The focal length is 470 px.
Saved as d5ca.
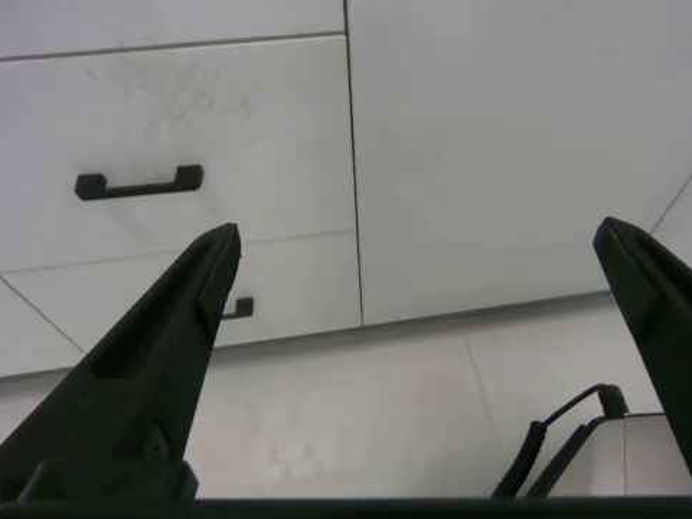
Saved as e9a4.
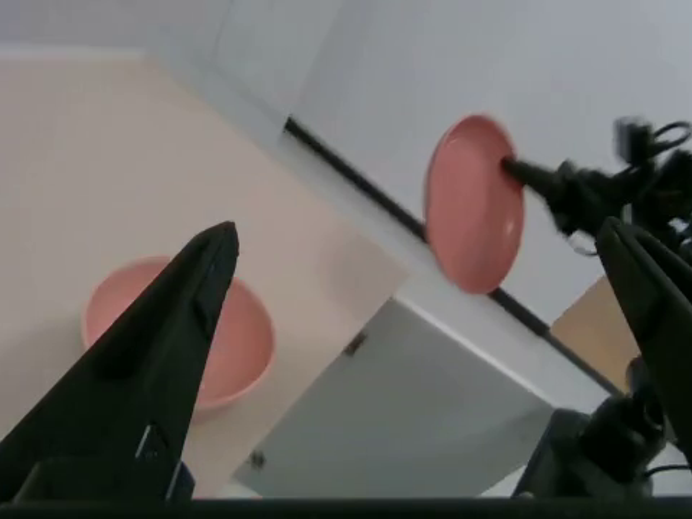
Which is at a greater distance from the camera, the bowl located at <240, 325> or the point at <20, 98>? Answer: point at <20, 98>
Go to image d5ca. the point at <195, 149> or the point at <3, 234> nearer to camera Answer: point at <195, 149>
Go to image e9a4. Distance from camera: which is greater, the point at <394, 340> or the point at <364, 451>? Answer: point at <364, 451>
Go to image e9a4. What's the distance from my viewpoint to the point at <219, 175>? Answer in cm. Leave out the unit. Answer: 69.8
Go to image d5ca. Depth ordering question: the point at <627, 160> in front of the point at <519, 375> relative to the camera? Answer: Yes
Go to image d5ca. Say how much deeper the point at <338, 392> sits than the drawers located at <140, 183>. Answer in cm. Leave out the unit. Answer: 28.4
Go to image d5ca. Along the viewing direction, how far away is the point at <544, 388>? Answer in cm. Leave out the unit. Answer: 72.0
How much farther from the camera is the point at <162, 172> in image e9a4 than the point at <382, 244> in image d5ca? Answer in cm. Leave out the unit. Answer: 9.6
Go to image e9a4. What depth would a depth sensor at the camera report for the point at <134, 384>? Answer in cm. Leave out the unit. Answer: 8.3
